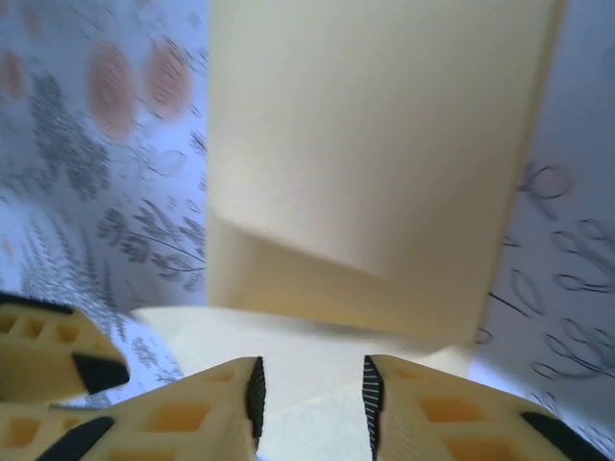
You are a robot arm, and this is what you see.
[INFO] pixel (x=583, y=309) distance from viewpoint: 8.1 cm
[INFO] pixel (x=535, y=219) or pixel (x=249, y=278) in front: Pixel (x=535, y=219)
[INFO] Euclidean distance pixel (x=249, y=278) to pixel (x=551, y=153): 10.2 cm
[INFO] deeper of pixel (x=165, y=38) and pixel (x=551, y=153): Pixel (x=165, y=38)
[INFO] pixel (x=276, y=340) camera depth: 14.0 cm
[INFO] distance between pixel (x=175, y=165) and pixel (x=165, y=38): 4.7 cm
